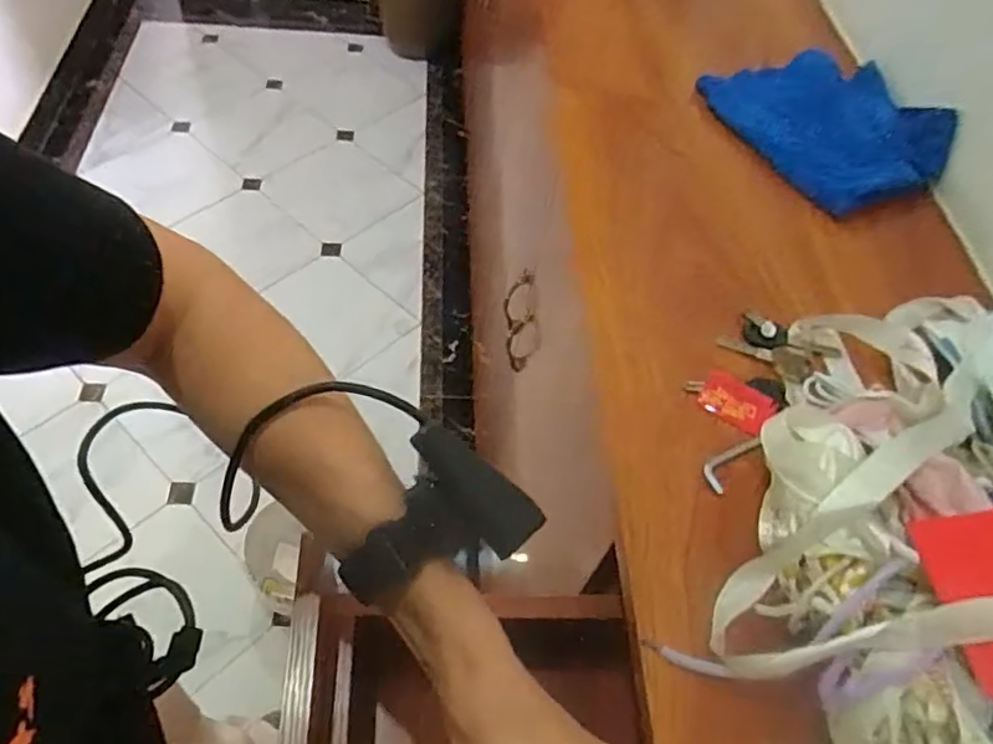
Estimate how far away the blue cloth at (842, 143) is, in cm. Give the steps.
Edge pixels: (707, 74), (917, 191)
Actual size ~ 23.1 cm
Size in pixels = sqrt((917 - 707)**2 + (191 - 74)**2) = 240 px
Focal length ~ 700 px
Distance = focal length * actual size / size in pixels = 700 * 23.1 / 240 = 67.4 cm
